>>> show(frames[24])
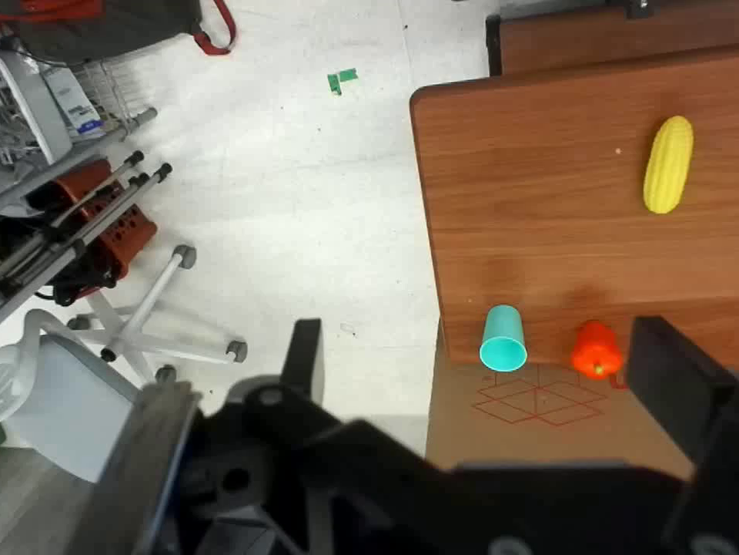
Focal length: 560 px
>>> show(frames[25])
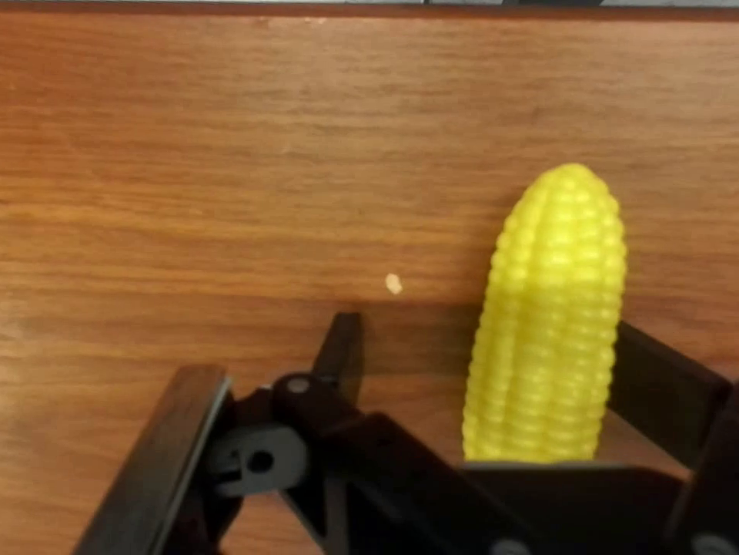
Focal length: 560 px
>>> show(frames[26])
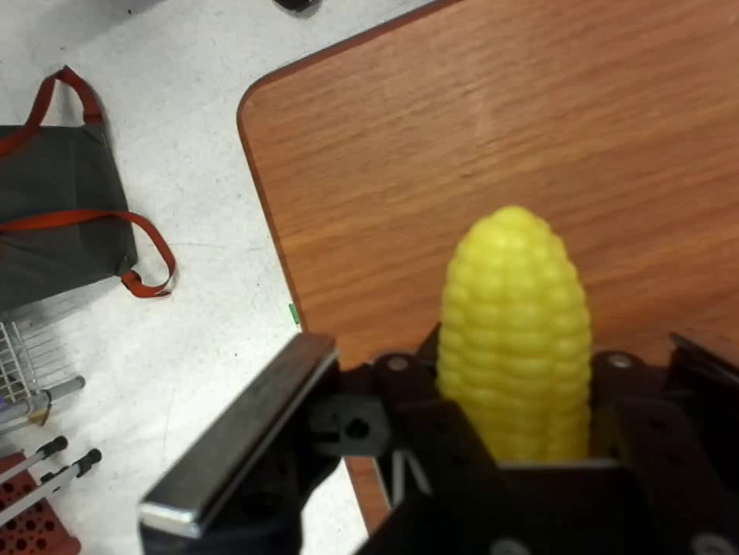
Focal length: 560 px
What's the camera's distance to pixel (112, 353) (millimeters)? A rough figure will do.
roughly 1141 mm
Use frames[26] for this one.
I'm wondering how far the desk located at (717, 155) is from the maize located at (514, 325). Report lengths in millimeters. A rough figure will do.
roughly 102 mm
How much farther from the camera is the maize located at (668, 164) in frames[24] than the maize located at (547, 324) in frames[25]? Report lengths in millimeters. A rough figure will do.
384 mm
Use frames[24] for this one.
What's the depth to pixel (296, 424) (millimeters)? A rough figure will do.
roughly 106 mm
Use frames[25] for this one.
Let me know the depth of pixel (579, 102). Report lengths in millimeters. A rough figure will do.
roughly 165 mm
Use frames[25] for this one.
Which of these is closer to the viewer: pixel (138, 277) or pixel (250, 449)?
pixel (250, 449)
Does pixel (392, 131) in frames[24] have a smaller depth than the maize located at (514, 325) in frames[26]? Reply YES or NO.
NO
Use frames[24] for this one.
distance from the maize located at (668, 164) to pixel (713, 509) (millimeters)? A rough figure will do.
roughly 527 mm
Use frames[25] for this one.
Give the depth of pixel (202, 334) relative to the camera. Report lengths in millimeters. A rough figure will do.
roughly 168 mm
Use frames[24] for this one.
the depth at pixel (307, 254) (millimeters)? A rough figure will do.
roughly 1701 mm
